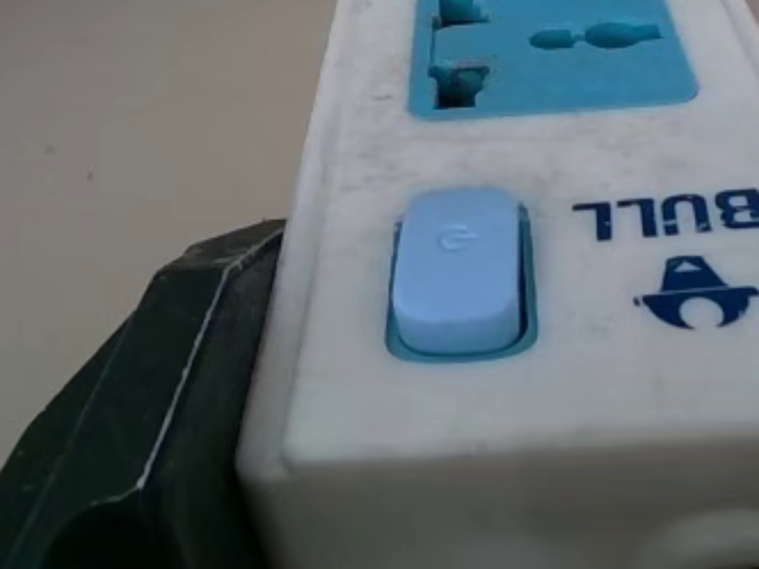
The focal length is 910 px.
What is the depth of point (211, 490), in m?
0.06
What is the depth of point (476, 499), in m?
0.07
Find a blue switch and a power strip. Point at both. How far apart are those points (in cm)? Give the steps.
Blue switch: pixel (460, 245), depth ≈ 7.5 cm
Power strip: pixel (590, 359), depth ≈ 7.0 cm
Offset in the image plane ≈ 1.3 cm
Depth offset = 7.5 − 7.0 = 0.5 cm
Total distance = √(offset in the image plane² + depth offset²) = √(1.3² + 0.5²) = 1.4 cm
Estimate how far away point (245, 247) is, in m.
0.08
